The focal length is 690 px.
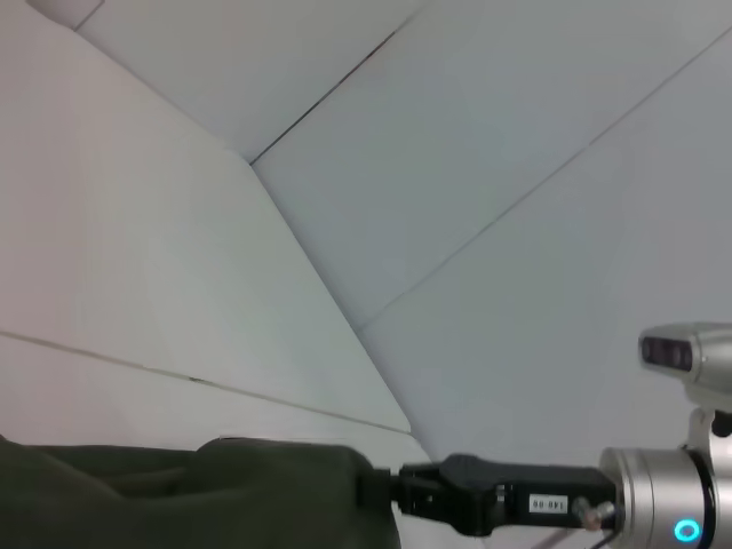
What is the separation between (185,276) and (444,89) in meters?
0.589

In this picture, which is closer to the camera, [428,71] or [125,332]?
[125,332]

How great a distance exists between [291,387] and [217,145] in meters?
0.542

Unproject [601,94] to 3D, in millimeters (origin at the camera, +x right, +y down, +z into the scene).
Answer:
(335, -256, 972)

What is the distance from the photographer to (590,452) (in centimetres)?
86.7

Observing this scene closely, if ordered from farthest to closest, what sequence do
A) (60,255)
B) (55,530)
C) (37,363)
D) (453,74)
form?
(453,74)
(60,255)
(37,363)
(55,530)

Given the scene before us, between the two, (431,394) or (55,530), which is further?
(431,394)

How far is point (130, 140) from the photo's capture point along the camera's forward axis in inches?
31.48

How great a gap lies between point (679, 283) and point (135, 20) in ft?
2.544

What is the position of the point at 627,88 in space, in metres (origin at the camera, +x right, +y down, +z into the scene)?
(0.366, -0.260, 0.957)

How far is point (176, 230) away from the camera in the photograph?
2.398 ft

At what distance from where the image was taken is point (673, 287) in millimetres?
873

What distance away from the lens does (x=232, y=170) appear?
1081 mm

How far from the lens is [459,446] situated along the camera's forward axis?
3.076 ft

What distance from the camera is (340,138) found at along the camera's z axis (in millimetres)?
1155

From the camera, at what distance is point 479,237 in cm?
100.5

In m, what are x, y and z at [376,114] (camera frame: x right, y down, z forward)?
(0.030, -0.267, 1.133)

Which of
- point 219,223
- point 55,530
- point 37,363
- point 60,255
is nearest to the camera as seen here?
point 55,530

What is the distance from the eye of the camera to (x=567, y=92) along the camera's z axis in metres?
0.995

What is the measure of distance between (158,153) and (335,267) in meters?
0.352

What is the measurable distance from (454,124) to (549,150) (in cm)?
15.6

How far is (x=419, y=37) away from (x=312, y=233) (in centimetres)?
36.0

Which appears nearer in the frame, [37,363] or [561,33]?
[37,363]
